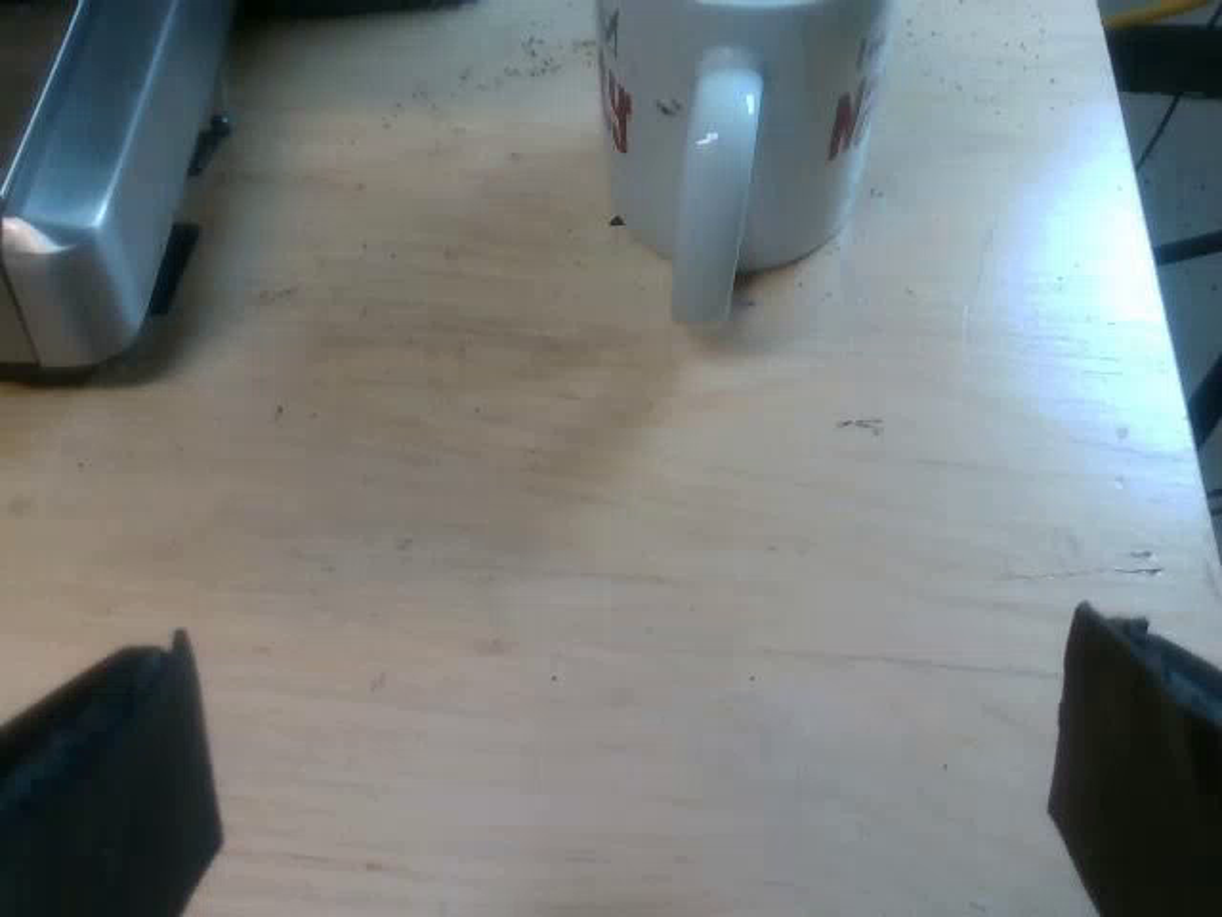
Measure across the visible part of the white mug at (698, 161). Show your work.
Actual size ≈ 7.4 cm
Endpoints: (610, 161), (862, 161)
Size in the image = 862 − 610 = 252 px
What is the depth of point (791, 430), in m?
0.330
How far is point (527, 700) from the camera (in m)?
0.290
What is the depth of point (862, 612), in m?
0.301
